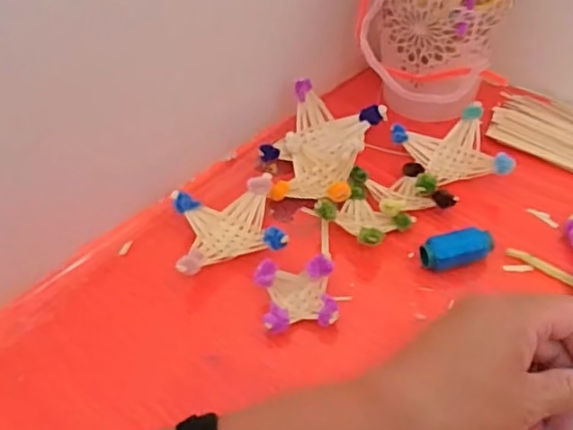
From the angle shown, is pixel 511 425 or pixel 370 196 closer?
pixel 511 425

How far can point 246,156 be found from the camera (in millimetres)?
581

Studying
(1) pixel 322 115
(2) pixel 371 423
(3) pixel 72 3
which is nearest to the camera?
(2) pixel 371 423

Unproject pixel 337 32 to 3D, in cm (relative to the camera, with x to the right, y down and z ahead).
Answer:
(5.2, -18.6, 62.4)

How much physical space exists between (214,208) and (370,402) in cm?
29.1

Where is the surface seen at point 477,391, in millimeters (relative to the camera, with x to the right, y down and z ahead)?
(88, 82, 283)

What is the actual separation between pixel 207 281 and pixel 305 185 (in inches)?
4.93

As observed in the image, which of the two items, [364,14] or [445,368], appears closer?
[445,368]

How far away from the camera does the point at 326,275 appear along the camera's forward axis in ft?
1.481

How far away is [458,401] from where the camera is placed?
281 mm

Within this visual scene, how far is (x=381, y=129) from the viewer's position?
57.6 centimetres

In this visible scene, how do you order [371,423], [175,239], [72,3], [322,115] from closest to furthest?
[371,423], [72,3], [175,239], [322,115]

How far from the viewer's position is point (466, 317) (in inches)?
11.56

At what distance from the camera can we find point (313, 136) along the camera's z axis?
0.582 m

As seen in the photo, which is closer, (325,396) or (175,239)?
(325,396)

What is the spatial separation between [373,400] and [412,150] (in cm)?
32.6

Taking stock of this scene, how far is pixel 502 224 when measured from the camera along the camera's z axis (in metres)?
0.507

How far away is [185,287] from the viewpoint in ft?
1.614

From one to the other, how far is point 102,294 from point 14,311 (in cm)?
6.5

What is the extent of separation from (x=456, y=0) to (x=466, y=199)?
16.6 cm

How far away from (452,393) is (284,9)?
427 mm

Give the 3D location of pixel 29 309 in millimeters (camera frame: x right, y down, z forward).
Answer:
(-196, 72, 465)

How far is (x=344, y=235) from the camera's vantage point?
0.504 metres
